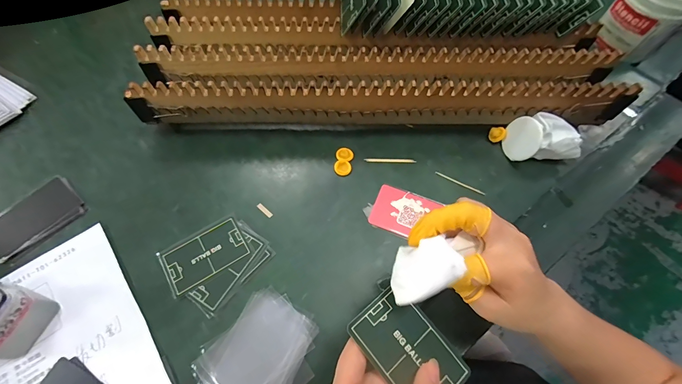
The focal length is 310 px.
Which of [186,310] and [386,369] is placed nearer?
[386,369]

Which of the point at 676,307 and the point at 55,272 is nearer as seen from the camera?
the point at 55,272

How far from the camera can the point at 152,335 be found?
29.6 cm

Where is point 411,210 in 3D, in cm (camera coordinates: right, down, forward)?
(8.2, 2.2, 36.0)

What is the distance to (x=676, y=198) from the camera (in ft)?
3.920

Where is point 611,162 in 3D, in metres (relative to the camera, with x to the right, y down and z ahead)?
(0.358, -0.040, 0.412)

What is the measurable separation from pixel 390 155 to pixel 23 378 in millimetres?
425

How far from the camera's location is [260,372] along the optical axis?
0.278 m

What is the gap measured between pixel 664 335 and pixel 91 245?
5.057ft

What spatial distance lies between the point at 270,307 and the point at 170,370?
101 mm

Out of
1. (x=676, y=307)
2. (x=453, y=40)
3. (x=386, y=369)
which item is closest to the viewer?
(x=386, y=369)

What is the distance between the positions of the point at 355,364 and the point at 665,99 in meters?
0.576

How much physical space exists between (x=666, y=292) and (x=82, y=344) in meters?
1.590

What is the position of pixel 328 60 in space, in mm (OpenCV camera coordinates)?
(-15, -160, 378)

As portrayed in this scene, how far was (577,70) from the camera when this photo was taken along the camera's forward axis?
0.393 m

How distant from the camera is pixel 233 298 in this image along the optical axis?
0.313 metres

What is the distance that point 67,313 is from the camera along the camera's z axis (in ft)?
1.006

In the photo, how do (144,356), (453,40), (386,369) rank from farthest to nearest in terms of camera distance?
(453,40) > (144,356) > (386,369)

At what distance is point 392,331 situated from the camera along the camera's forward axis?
0.756 feet

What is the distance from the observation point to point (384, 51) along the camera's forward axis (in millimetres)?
372

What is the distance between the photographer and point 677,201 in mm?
1198

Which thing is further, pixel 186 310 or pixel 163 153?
pixel 163 153

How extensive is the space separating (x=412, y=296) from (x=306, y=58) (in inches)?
11.80
